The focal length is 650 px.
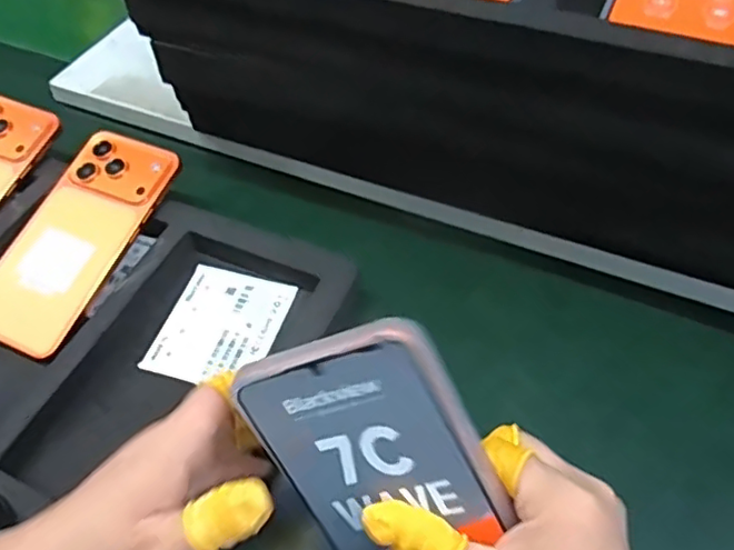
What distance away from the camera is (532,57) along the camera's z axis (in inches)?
12.52

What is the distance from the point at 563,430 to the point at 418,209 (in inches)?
7.05

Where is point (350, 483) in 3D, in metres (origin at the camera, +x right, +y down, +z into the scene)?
(-0.006, 0.081, 0.249)

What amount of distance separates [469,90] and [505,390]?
177 millimetres

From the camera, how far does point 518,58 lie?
32.2 cm

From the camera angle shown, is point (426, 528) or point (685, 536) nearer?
point (426, 528)

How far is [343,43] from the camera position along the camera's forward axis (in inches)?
14.30

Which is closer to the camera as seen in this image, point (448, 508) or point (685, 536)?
point (448, 508)

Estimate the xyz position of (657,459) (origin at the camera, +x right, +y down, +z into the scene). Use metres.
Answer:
(0.157, 0.100, 0.352)

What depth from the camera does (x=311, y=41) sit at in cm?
37.3

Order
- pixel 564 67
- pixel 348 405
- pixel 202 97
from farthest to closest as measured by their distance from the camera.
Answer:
pixel 202 97 > pixel 564 67 > pixel 348 405

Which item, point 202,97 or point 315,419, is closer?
point 315,419

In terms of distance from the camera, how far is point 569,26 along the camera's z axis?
1.005 feet

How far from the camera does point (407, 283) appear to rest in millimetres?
430

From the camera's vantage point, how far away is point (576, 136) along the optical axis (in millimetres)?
345

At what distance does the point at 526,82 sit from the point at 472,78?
2.8 centimetres

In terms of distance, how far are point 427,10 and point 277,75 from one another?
0.118 meters

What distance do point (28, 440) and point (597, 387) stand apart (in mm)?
324

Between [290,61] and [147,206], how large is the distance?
5.46 inches

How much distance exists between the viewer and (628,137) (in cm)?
33.0

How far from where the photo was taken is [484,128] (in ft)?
1.206

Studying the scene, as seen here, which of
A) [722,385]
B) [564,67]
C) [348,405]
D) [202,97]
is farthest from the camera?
[202,97]

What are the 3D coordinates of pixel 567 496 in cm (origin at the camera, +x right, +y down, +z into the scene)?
(7.2, 7.9, 23.2)
